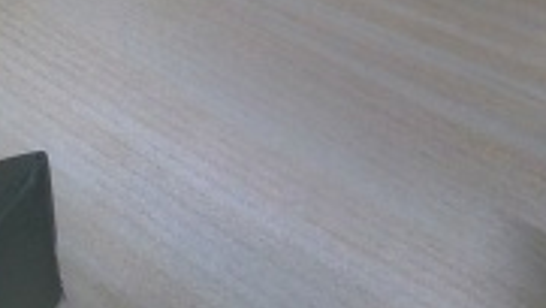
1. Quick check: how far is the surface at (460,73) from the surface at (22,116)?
around 3.6 inches
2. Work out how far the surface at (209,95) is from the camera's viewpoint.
around 5.3 inches
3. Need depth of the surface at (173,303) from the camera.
around 4.6 inches
